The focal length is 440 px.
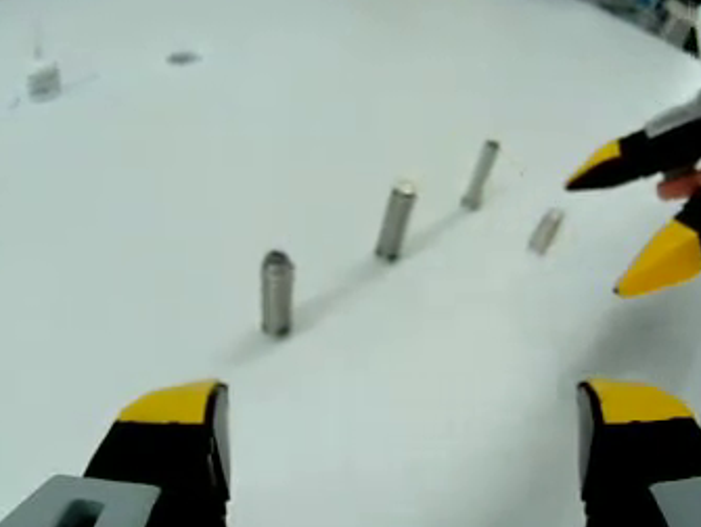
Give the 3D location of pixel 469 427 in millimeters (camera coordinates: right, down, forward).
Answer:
(59, 87, 215)

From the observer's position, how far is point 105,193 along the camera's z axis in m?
0.289

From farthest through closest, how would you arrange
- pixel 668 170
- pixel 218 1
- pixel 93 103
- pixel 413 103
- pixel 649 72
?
pixel 649 72 → pixel 218 1 → pixel 413 103 → pixel 93 103 → pixel 668 170

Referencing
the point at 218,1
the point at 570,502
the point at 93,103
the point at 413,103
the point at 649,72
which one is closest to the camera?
the point at 570,502

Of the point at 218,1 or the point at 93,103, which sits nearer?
the point at 93,103

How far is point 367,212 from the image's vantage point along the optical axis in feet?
1.041

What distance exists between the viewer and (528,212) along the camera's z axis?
1.128 ft

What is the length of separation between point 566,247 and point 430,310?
0.448ft

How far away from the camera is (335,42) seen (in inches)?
21.24

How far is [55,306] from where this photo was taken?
0.727 ft

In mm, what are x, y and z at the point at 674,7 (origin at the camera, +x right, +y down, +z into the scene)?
(3622, -2714, 3348)

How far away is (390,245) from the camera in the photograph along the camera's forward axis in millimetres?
278

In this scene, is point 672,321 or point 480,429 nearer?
point 480,429

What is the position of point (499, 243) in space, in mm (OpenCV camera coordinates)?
(108, -13, 313)

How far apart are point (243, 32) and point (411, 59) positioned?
23.1 centimetres

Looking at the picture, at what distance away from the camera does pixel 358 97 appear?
0.438 meters

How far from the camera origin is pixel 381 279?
0.909 ft

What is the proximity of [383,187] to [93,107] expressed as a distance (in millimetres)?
290

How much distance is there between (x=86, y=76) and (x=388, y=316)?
0.413m

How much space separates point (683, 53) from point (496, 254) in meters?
1.520

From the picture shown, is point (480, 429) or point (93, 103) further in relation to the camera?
point (93, 103)

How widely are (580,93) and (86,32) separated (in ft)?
2.400

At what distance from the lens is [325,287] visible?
267 mm
